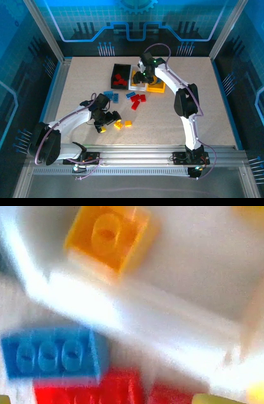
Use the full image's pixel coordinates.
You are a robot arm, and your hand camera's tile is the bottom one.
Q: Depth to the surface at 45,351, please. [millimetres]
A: around 192 millimetres
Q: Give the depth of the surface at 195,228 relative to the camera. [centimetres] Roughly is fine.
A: around 18 centimetres
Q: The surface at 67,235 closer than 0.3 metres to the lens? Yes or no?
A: yes
